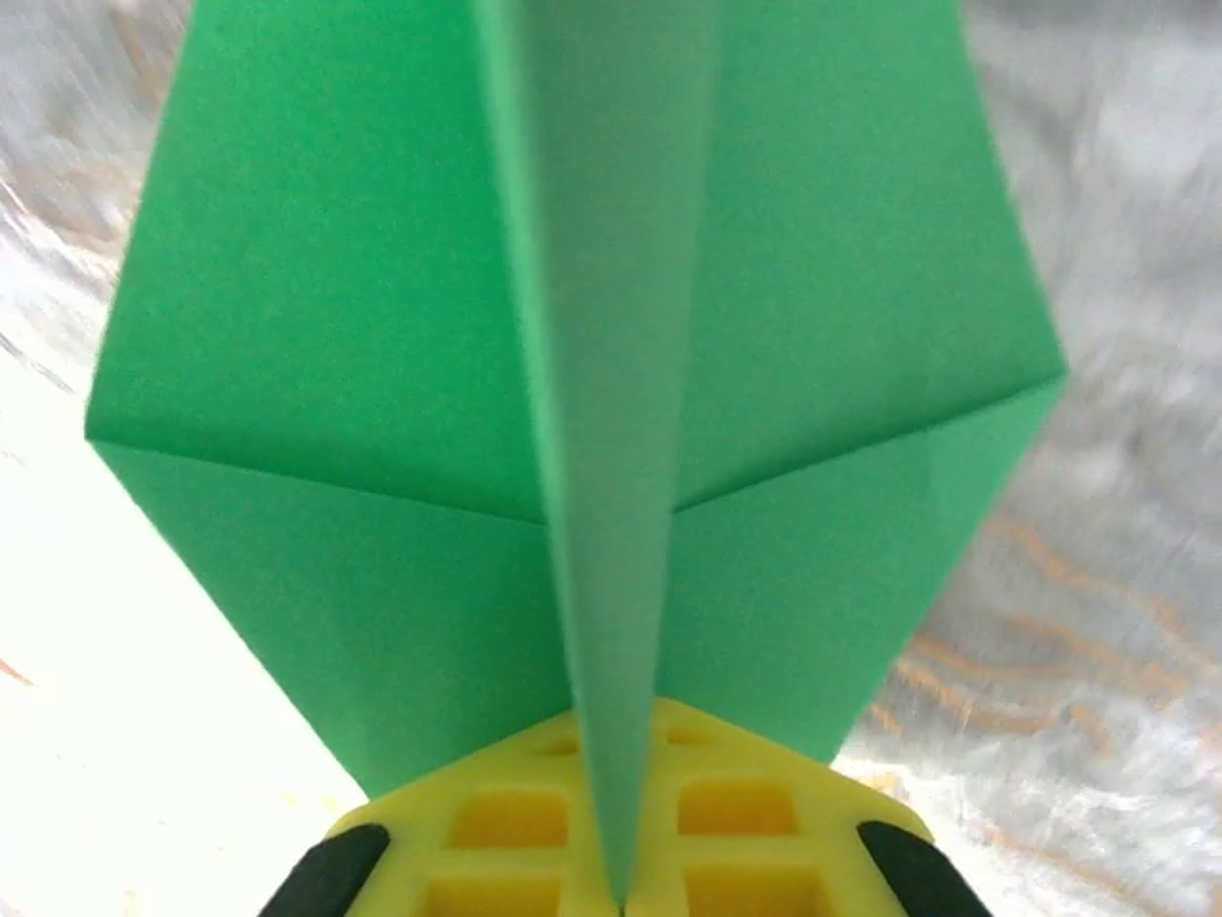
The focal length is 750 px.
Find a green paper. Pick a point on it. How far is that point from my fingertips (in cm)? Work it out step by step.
Where the fingertips would meet: at (622, 741), depth ≈ 9.3 cm
Green paper: at (503, 285), depth ≈ 7.0 cm
Forward = object depth − fingertip depth = 7.0 − 9.3 = -2.3 cm
Right of the fingertips ≈ -1.1 cm
Down from the fingertips ≈ -5.2 cm
Straight-line distance = √(forward² + right² + down²) = √((-2.3)² + (-1.1)² + (-5.2)²) = 5.8 cm
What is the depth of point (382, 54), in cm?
6.8
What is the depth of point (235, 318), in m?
0.07
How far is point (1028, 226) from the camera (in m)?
0.08
